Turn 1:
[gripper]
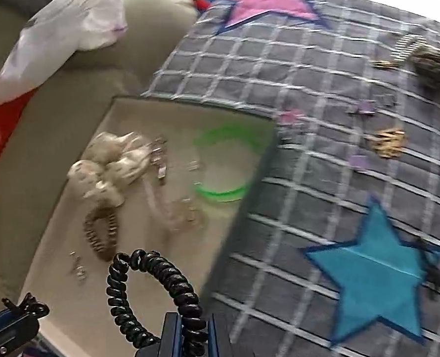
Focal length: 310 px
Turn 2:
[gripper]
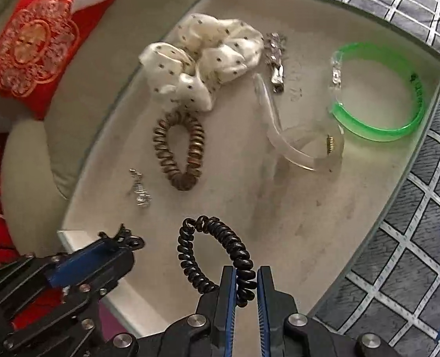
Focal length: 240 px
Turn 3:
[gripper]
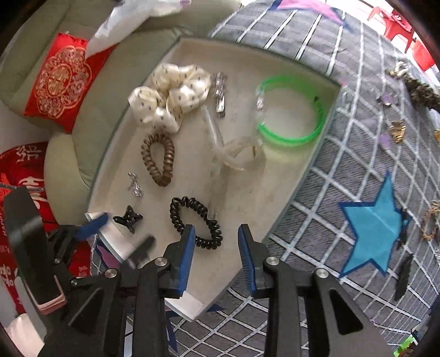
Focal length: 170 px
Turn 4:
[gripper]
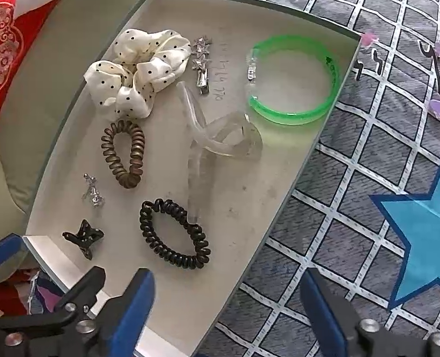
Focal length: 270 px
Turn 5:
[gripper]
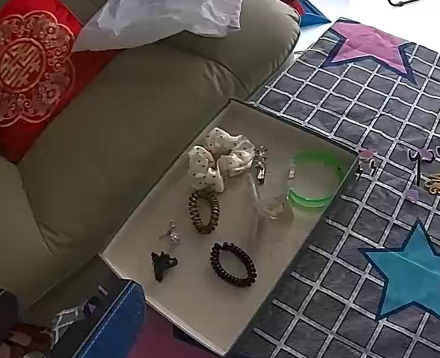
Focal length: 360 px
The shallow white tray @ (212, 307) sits 40.3cm from the camera.
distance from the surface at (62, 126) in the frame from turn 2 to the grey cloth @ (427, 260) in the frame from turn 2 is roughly 62.7cm
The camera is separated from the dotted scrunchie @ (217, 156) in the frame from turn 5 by 48.7cm.
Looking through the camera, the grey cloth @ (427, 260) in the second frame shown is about 11.0cm away.
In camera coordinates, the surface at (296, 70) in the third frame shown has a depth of 12.8cm.
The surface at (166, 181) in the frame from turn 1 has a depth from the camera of 31.7cm.
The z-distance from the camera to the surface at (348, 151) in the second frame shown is 14.2cm.
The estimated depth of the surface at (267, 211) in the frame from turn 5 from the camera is 42.4cm.
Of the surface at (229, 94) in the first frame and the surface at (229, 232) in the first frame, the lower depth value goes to the surface at (229, 232) in the first frame.
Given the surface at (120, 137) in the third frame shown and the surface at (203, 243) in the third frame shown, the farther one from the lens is the surface at (120, 137) in the third frame shown.
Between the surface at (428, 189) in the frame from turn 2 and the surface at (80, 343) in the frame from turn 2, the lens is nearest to the surface at (80, 343) in the frame from turn 2.
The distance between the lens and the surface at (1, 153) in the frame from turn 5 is 83.6cm.
